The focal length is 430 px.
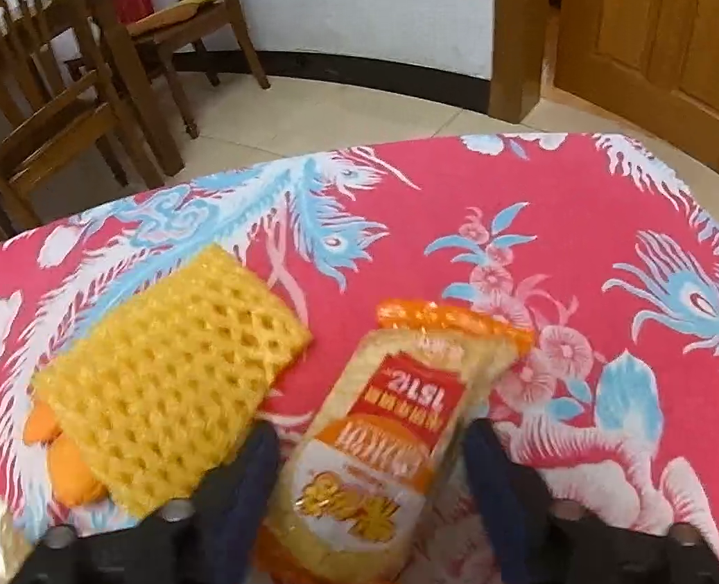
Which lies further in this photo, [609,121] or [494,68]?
[609,121]

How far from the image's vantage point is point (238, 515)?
0.079 m

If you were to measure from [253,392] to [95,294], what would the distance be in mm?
121

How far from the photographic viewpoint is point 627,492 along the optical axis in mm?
102

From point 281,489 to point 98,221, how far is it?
211mm

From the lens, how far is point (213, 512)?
7.5 cm

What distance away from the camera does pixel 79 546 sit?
0.197 feet

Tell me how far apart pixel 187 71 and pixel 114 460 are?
2.298 meters

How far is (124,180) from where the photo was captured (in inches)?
51.26

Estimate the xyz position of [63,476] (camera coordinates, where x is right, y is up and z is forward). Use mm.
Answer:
(-100, -59, 107)

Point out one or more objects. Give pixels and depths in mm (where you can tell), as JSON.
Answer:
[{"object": "yellow foam net", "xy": [174, 374]}, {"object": "snack wrapper", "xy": [396, 463], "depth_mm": 101}]

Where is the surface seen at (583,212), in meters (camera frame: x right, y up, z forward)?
(0.105, 0.039, 0.179)

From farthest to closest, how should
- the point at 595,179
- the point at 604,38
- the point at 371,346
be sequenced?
the point at 604,38 → the point at 595,179 → the point at 371,346

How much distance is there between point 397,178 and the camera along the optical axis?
0.206m

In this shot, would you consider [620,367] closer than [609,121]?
Yes

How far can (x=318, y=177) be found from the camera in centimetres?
21.6

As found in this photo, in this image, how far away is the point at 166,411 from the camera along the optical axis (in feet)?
0.355

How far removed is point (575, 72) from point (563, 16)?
0.211 metres
